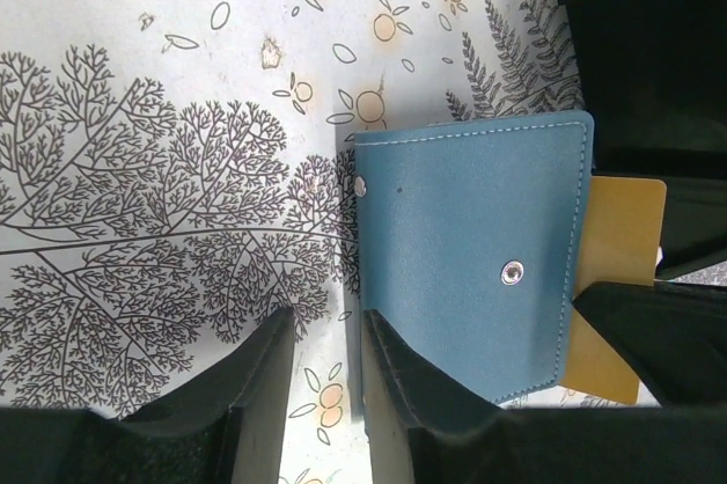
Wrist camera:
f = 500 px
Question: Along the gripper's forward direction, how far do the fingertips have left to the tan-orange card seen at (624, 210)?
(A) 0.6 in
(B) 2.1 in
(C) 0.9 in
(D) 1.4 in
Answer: (D)

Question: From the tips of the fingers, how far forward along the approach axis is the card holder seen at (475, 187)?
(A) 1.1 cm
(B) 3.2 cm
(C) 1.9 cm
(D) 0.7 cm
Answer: (B)

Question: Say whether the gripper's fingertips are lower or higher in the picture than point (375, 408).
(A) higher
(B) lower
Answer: (A)

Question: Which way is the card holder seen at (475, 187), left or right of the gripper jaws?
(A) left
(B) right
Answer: (B)

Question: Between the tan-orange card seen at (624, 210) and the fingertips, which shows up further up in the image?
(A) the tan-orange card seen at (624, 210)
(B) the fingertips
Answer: (A)

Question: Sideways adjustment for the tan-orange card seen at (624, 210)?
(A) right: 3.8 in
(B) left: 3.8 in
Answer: (A)

